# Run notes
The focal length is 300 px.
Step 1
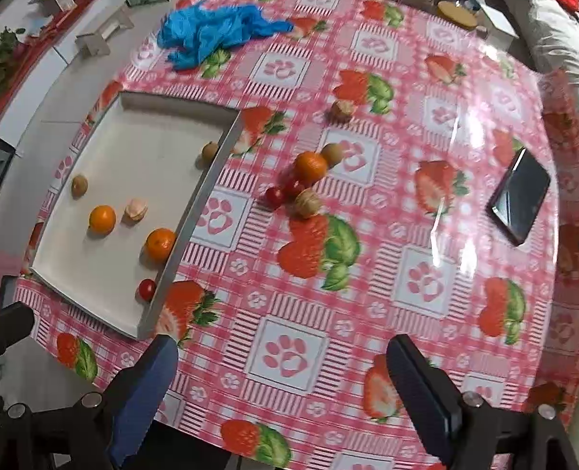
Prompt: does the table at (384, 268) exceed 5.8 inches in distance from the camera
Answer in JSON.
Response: {"value": true}

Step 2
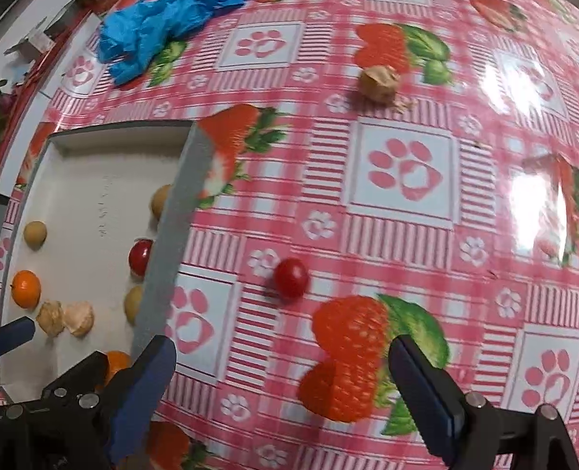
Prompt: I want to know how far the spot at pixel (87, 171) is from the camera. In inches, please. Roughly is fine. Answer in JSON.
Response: {"value_in": 9}

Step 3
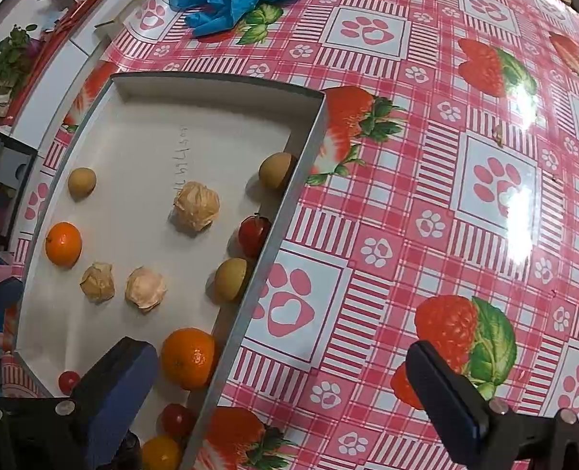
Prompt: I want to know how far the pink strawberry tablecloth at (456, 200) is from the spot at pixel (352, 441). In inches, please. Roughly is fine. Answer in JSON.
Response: {"value_in": 7}

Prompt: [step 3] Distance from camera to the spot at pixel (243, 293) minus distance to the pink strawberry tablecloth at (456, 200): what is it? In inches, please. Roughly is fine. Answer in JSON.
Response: {"value_in": -1}

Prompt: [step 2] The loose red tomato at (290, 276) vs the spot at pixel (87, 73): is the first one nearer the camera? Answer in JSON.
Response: {"value": true}

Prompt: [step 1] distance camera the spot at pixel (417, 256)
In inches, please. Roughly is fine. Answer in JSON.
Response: {"value_in": 13}

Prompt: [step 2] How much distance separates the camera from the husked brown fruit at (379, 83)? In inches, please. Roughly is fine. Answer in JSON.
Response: {"value_in": 7}

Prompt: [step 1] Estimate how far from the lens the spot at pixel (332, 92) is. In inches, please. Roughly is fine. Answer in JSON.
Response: {"value_in": 15}

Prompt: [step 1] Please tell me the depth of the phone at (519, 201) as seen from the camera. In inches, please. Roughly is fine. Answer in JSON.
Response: {"value_in": 13}

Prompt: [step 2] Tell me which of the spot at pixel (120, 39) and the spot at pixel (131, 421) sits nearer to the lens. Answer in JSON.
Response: {"value": "spot at pixel (131, 421)"}

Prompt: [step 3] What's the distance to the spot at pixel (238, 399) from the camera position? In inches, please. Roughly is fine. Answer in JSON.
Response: {"value_in": 7}

